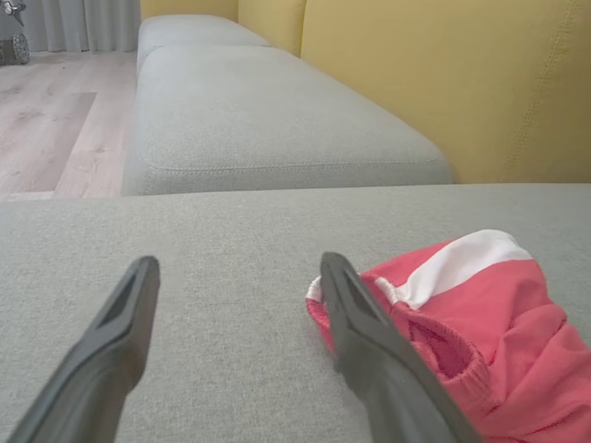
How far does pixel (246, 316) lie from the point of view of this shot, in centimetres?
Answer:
28.8
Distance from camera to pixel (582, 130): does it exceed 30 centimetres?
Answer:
Yes
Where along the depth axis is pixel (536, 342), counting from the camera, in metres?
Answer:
0.238
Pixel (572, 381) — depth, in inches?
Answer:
8.8
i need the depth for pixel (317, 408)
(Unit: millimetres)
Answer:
235
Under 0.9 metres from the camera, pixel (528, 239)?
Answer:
Yes
